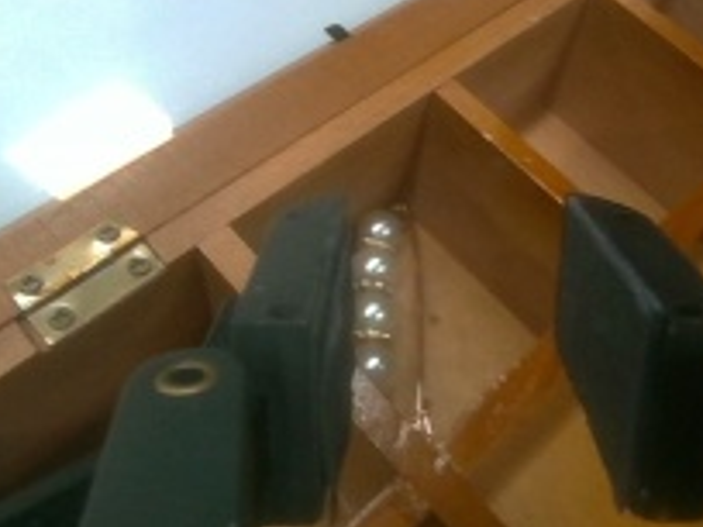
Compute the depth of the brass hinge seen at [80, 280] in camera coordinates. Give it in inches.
5 in.
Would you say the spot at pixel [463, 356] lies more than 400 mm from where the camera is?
No.
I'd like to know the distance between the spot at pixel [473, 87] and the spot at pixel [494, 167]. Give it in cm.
3 cm.
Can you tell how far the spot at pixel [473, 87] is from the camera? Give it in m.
0.18 m.
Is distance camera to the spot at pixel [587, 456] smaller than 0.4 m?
Yes.
